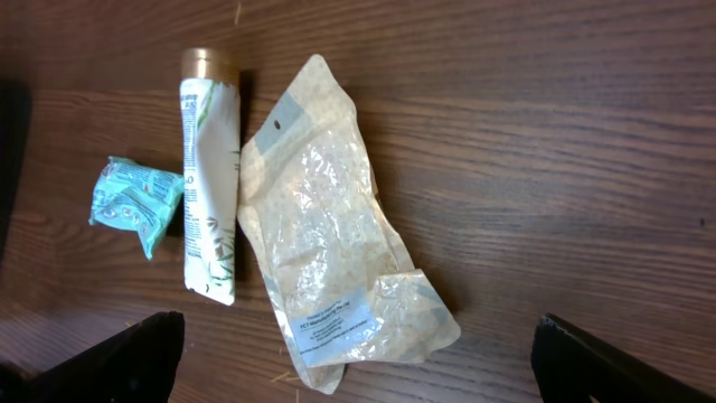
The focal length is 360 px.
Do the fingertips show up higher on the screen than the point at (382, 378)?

yes

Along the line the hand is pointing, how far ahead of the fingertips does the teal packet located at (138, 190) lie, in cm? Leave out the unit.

25.2

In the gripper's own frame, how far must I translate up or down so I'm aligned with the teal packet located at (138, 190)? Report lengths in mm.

down by 68

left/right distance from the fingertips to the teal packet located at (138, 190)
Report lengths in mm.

left by 215

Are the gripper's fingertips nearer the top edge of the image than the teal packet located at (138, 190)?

no

